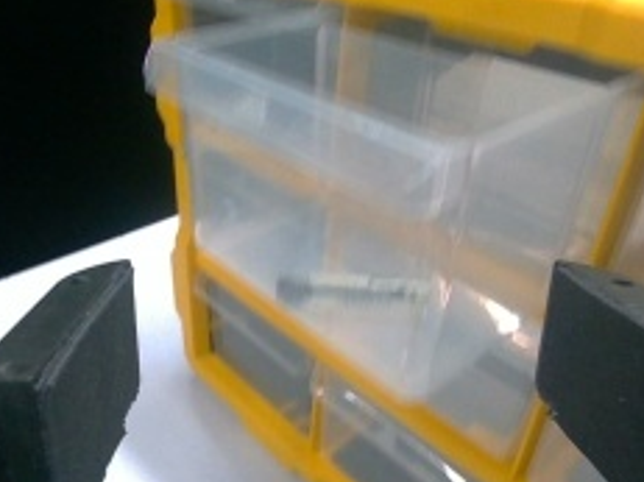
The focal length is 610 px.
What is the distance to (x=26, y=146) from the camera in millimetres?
1362

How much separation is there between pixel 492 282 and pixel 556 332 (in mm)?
71

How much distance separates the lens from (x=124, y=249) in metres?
0.612

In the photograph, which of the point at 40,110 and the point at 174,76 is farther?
the point at 40,110

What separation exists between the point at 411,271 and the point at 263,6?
160 mm

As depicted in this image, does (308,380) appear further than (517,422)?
Yes

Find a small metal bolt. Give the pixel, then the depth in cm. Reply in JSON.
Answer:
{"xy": [358, 288], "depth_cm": 17.6}

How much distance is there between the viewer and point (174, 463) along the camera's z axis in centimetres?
40.1

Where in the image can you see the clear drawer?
(349, 157)

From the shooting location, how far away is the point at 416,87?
0.214 m

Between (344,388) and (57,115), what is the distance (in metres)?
1.278

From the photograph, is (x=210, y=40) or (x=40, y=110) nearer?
(x=210, y=40)

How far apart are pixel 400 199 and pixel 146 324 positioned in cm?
43.2

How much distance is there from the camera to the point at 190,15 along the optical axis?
31.6cm

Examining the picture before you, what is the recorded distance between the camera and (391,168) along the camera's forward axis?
0.425 ft

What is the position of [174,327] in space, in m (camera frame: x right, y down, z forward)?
(-0.129, 0.075, 0.517)

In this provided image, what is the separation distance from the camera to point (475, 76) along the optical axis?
0.653 feet

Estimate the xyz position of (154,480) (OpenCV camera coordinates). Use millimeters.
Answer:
(-111, 159, 388)

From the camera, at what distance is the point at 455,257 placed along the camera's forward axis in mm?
150
